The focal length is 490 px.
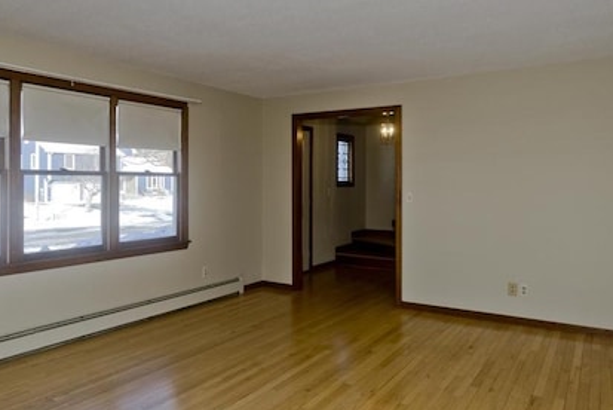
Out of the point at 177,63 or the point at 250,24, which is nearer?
the point at 250,24

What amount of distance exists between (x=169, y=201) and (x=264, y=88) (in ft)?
5.65

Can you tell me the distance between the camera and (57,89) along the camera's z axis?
3978 mm

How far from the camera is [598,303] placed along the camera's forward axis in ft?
14.8

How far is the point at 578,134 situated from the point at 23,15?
464cm

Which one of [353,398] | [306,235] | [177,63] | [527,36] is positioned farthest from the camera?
[306,235]

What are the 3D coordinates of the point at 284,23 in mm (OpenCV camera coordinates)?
(-159, -1274, 3347)

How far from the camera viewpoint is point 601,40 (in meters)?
3.87

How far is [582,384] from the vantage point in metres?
3.45

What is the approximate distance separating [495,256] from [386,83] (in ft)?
7.07

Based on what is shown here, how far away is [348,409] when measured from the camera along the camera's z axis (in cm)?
301

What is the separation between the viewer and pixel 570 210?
15.1 ft

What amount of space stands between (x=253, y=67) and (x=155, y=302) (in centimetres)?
253

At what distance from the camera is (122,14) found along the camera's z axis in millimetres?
3140

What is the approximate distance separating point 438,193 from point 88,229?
11.6 ft

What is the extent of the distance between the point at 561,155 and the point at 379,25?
2.33 metres

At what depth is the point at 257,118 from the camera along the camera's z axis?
634 centimetres

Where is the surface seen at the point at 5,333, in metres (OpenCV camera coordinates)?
(-2.32, 0.98, 3.68)

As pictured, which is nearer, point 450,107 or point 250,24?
point 250,24

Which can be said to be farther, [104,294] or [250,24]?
[104,294]

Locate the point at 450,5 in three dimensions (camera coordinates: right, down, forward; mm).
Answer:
(902, -1260, 3058)

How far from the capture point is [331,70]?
476cm

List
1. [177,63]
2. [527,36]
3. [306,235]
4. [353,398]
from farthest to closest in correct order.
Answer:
1. [306,235]
2. [177,63]
3. [527,36]
4. [353,398]
